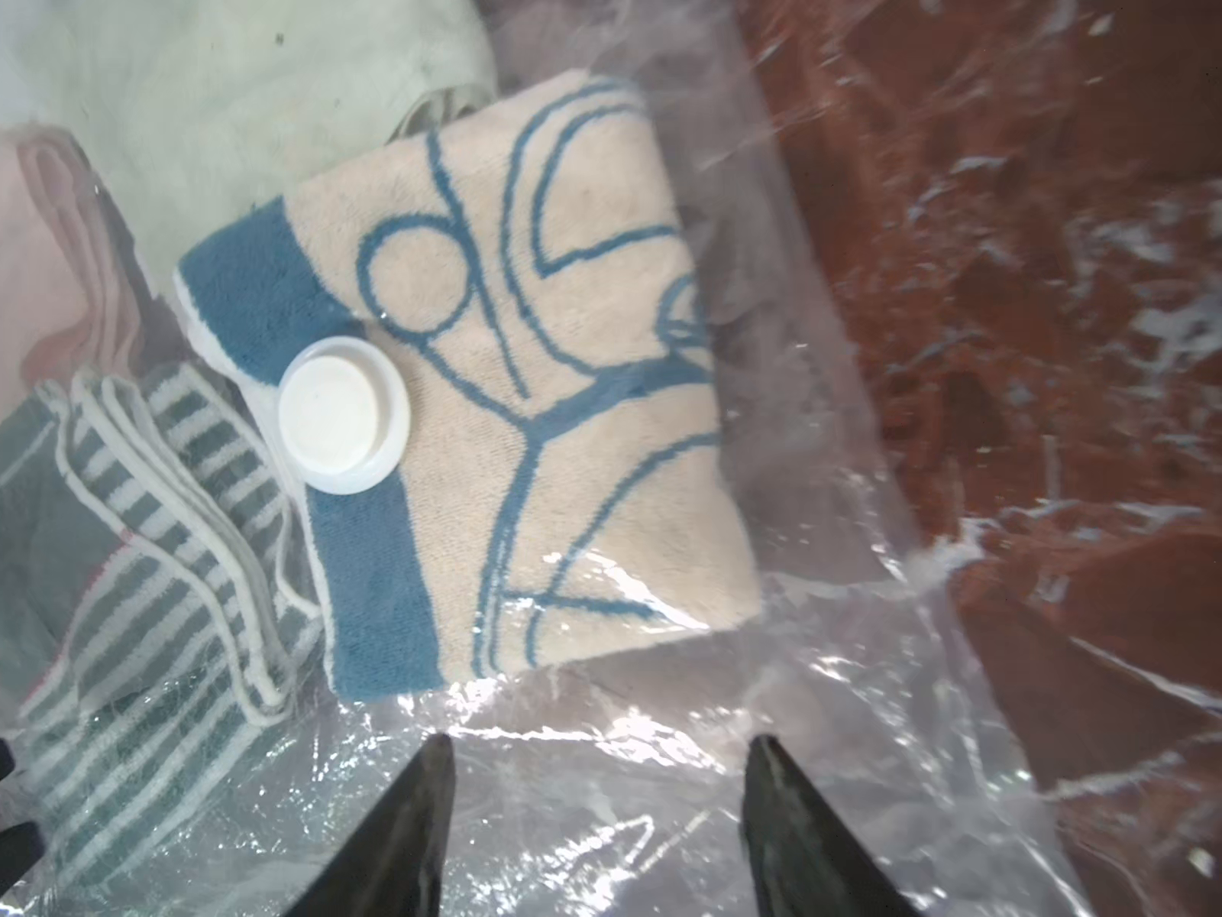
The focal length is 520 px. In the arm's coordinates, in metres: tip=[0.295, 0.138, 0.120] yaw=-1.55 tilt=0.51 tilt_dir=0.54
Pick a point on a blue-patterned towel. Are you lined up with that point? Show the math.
Blue-patterned towel: at (554, 398)
Going straight down, the gripper lands at: (659, 634)
Gap right in the image ≈ -0.032 m
Gap up in the image ≈ 0.067 m
Image right, in the arm's axes = (cos(yaw), sin(yaw)) = (cos(-1.55), sin(-1.55)) = (0.021, -1.000)
Image up, in the arm's axes = (-sin(yaw), cos(yaw)) = (1.000, 0.021)
Move = gap right * image right + gap up * image up = -0.032 * (0.021, -1.000) + 0.067 * (1.000, 0.021) = (0.066, 0.033) m
Target = tip + move = (0.295, 0.138) + (0.066, 0.033) = (0.361, 0.171) m
Length of the move = sqrt(0.066^2 + 0.033^2) = 0.074 m
Lined up (within 0.02 m)? 0.074 >= 0.02, so no
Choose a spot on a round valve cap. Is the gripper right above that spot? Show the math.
Round valve cap: at (340, 413)
Going straight down, the gripper lands at: (659, 634)
Gap right in the image ≈ -0.094 m
Gap up in the image ≈ 0.062 m
Image right, in the arm's axes = (cos(yaw), sin(yaw)) = (cos(-1.55), sin(-1.55)) = (0.021, -1.000)
Image up, in the arm's axes = (-sin(yaw), cos(yaw)) = (1.000, 0.021)
Move = gap right * image right + gap up * image up = -0.094 * (0.021, -1.000) + 0.062 * (1.000, 0.021) = (0.060, 0.095) m
Target = tip + move = (0.295, 0.138) + (0.060, 0.095) = (0.355, 0.233) m
Length of the move = sqrt(0.060^2 + 0.095^2) = 0.112 m
Lined up (within 0.02 m)? 0.112 >= 0.02, so no
